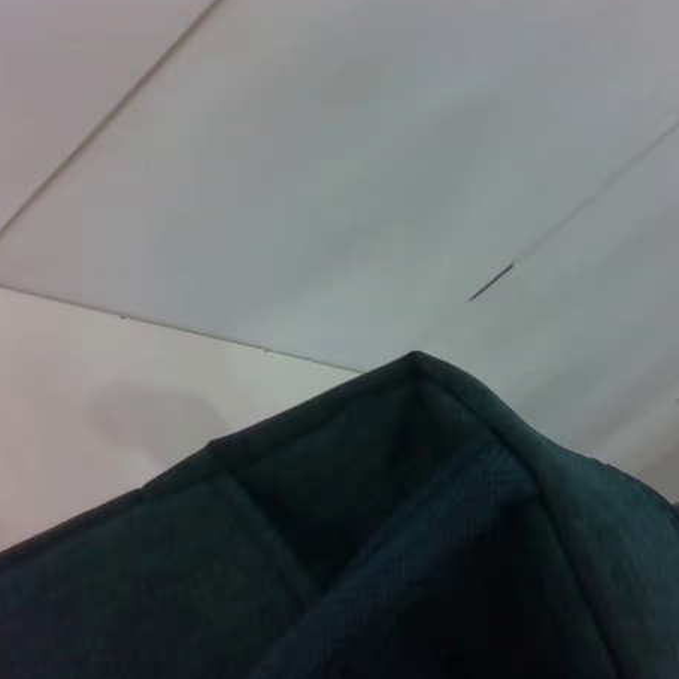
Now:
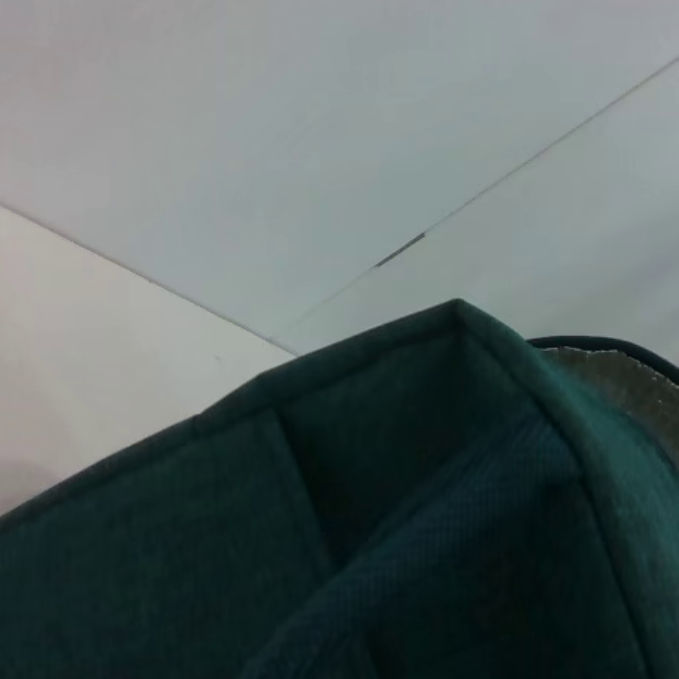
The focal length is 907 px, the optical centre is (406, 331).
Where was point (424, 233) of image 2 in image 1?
[513, 263]
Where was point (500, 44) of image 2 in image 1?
[555, 103]
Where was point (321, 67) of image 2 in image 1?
[389, 160]
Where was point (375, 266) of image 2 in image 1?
[467, 301]
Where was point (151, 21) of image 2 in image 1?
[235, 161]
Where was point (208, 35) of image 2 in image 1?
[285, 160]
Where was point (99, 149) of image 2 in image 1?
[206, 263]
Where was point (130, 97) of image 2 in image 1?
[226, 220]
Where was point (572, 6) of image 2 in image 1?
[621, 57]
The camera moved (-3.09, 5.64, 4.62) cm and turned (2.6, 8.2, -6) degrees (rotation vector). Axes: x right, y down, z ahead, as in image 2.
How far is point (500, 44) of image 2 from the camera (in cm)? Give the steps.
Same point in image 1: (555, 103)
Lens distortion: small
Corrected for the turn = (555, 103) rotated by (-2.6, -8.2, 6) degrees = (443, 159)
Parallax in y = 159 - 44 = 115 px
Pixels from centre = 159 - 331 = -172 px
Depth = (focal length * move down - pixels from centre * move ahead) / parallax = (907 * 5.64 - (-172) * 4.62) / 115 = (5115.48 - (-794.64)) / 115 = 5910.12 / 115 = 51.4 cm
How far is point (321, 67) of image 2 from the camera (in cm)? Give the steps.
Same point in image 1: (389, 160)
Lens distortion: small
Corrected for the turn = (389, 160) rotated by (-2.6, -8.2, 6) degrees = (275, 193)
Parallax in y = 193 - 67 = 126 px
Pixels from centre = 193 - 331 = -138 px
Depth = (focal length * move down - pixels from centre * move ahead) / parallax = (907 * 5.64 - (-138) * 4.62) / 126 = (5115.48 - (-637.56)) / 126 = 5753.04 / 126 = 45.7 cm
